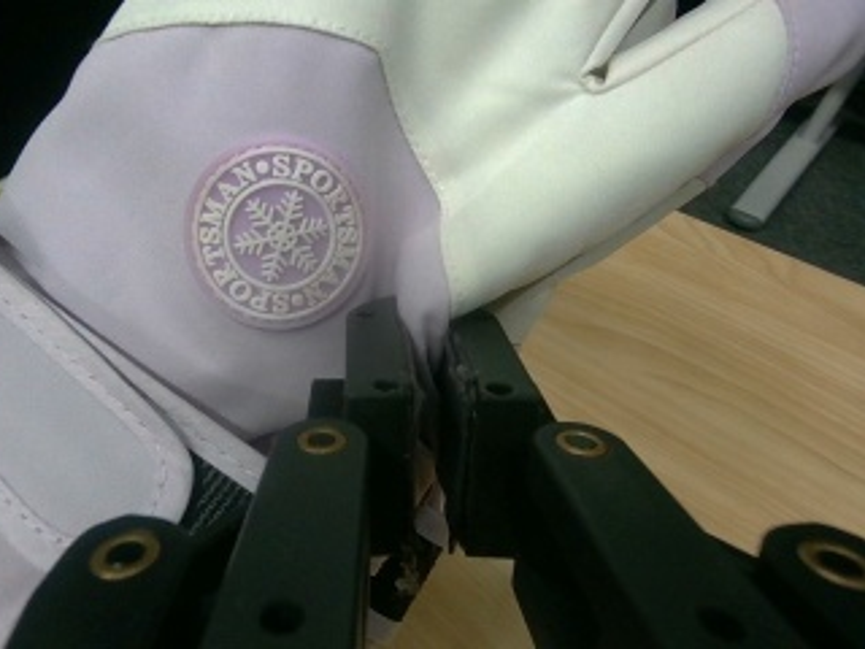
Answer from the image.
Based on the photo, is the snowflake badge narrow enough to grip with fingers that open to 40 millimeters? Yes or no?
Yes
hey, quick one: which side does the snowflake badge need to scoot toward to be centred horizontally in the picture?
Right
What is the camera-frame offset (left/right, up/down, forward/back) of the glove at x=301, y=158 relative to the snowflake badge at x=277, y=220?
Right: 4 millimeters, then up: 9 millimeters, then back: 2 millimeters
